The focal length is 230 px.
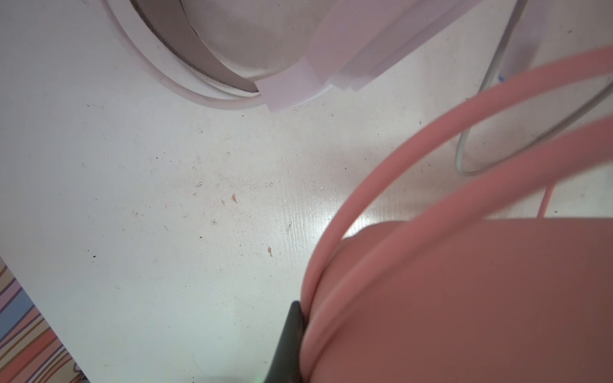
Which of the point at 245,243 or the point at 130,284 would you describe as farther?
the point at 130,284

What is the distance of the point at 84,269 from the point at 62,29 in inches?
9.28

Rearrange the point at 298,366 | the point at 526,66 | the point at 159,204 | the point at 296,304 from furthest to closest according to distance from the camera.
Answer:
the point at 159,204
the point at 526,66
the point at 296,304
the point at 298,366

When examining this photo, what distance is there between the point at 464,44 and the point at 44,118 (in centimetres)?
35.8

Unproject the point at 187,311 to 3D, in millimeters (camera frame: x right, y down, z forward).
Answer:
(-146, 138, 279)

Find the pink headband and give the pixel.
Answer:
(471, 303)

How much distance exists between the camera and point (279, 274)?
0.248 m

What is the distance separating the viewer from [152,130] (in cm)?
20.1

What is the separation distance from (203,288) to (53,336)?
0.326 metres

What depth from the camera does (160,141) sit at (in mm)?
204

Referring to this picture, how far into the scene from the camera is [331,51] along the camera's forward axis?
0.098 meters

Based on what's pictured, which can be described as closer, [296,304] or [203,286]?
[296,304]

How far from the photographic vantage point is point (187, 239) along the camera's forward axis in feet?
0.787

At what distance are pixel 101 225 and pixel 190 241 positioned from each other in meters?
0.097

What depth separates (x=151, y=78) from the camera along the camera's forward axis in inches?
7.29

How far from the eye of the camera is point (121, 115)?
0.198 meters

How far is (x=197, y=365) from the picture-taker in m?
0.315

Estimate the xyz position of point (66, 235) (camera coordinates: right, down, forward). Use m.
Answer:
(-0.266, 0.045, 0.251)
